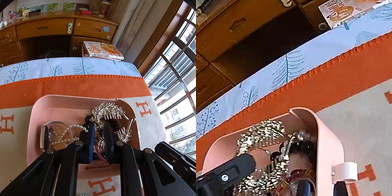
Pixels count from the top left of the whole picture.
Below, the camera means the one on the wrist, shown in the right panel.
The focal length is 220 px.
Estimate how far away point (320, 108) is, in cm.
26.2
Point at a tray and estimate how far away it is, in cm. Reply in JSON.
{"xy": [330, 149], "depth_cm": 18.9}
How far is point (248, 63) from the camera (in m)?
1.129
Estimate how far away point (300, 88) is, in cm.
29.8
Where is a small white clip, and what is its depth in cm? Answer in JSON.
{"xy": [345, 170], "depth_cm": 17.4}
